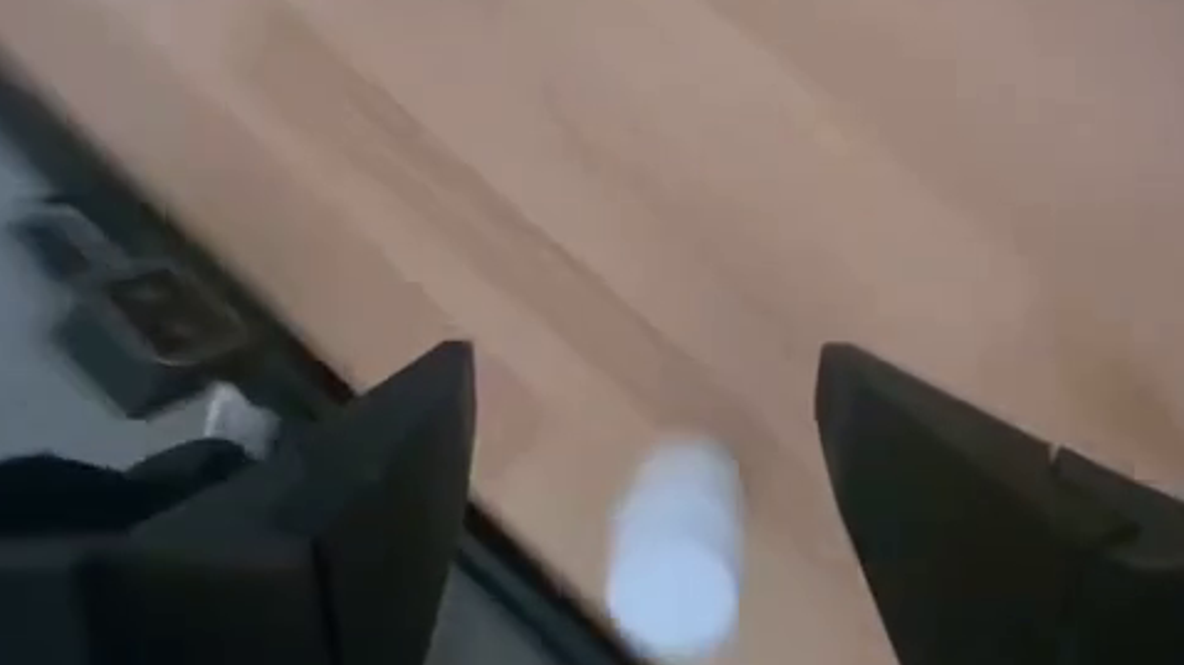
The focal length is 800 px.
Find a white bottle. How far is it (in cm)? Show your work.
Location: (676, 520)
Edge pixels: (613, 546), (743, 559)
Size in pixels = √((743 - 613)² + (559 - 546)²) = 131 px
Real size ≈ 3.5 cm
Depth = focal length × real size / size in pixels = 800 × 3.5 / 131 = 21.4 cm
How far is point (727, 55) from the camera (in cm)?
26.2
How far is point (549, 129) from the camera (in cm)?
27.7
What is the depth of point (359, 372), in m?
0.305
